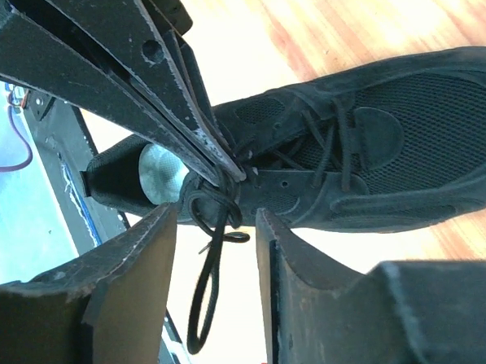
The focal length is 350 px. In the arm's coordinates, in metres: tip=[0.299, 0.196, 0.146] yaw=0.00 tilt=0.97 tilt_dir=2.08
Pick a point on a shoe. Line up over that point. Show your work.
Shoe: pixel (383, 147)
Spot straight below the gripper: (272, 197)
Error right in the picture ≈ 0.054 m
Error up in the picture ≈ 0.027 m
Picture right, in the arm's axes = (cos(yaw), sin(yaw)) = (cos(0.00), sin(0.00)) = (1.000, 0.000)
Picture up, in the arm's axes = (-sin(yaw), cos(yaw)) = (0.000, 1.000)
Move = error right · picture right + error up · picture up = 0.054 · (1.000, 0.000) + 0.027 · (0.000, 1.000) = (0.054, 0.027) m
Goal = tip + move = (0.299, 0.196) + (0.054, 0.027) = (0.353, 0.223) m
Distance to move = √(0.054² + 0.027²) = 0.060 m
Lined up before moving (within 0.02 m)? 0.060 ≥ 0.02, so no
